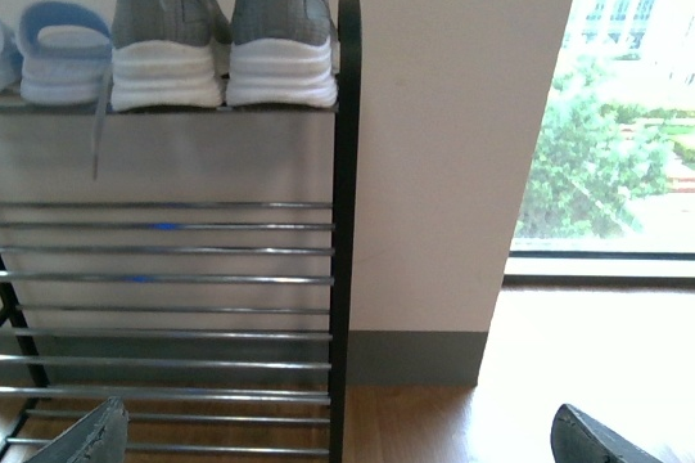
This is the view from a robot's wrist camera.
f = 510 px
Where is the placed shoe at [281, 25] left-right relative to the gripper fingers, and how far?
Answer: Close to 0.8in left.
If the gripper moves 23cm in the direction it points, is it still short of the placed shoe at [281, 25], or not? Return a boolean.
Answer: True
